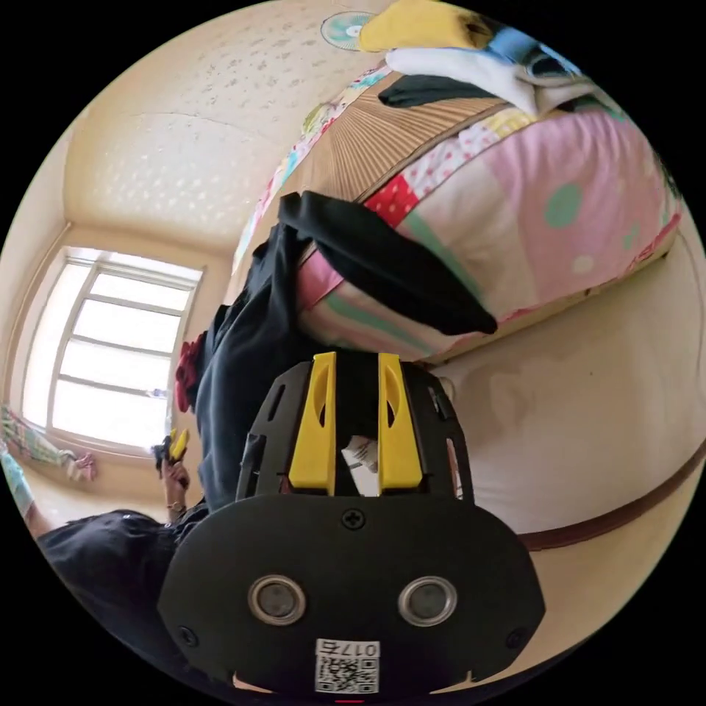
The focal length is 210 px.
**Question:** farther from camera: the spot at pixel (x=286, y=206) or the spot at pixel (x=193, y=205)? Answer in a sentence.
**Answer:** The spot at pixel (x=193, y=205) is further.

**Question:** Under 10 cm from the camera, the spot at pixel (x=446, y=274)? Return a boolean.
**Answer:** false

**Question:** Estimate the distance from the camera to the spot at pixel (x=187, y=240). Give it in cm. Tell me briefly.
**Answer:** Approximately 150 cm.

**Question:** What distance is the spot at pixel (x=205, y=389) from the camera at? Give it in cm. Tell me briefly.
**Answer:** 34 cm, roughly.

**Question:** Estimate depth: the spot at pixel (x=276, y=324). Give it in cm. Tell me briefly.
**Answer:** 31 cm from the camera.

